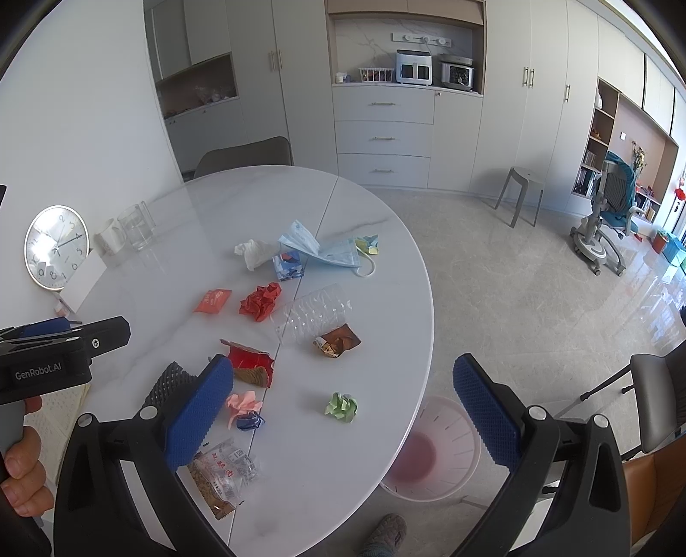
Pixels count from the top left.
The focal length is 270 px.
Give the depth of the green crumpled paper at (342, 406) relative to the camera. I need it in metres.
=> 0.32 m.
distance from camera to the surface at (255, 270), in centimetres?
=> 54 cm.
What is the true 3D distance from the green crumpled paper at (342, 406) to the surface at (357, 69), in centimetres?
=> 241 cm.
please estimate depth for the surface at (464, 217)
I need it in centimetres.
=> 196 cm.
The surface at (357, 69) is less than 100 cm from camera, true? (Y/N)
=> N.
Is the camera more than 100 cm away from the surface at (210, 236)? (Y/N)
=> N.
